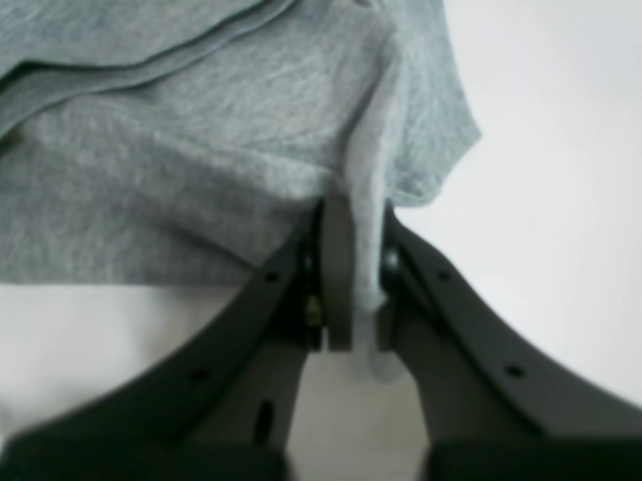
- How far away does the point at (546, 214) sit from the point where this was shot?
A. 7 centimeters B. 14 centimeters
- B. 14 centimeters
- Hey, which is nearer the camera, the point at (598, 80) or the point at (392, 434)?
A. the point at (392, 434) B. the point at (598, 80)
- A. the point at (392, 434)
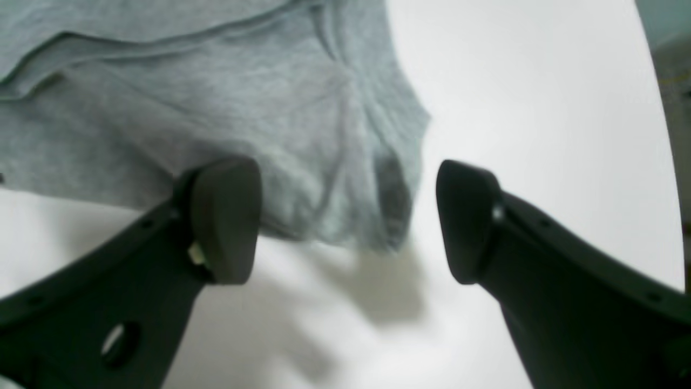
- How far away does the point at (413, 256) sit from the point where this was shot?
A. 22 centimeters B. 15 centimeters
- B. 15 centimeters
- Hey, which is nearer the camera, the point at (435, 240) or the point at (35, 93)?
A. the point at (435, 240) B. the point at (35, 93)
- B. the point at (35, 93)
